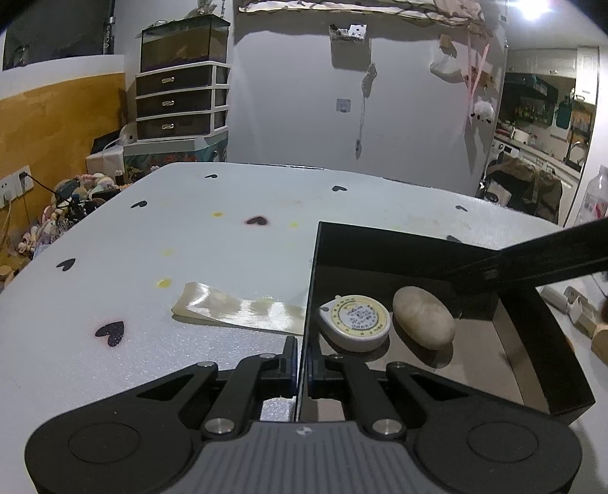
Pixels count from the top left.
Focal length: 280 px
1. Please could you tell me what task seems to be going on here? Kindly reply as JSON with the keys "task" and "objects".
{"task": "handling an open box or the items in it with a gripper", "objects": ["dark open box", "round tape measure", "beige stone"]}
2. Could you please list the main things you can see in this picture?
Table, open box, round tape measure, stone, shiny cream strip, gripper, drawers, glass tank
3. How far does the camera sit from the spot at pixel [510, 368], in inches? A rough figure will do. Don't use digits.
eight inches
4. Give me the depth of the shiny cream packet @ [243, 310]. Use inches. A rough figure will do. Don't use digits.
nine inches
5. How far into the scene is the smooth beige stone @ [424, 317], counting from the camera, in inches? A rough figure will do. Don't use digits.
eight inches
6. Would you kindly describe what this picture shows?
A black gripper is at the edge of an open dark box holding a round white tape measure and a smooth beige stone, on a white table with dark heart shapes in a home interior.
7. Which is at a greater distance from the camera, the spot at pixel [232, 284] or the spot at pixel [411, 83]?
the spot at pixel [411, 83]
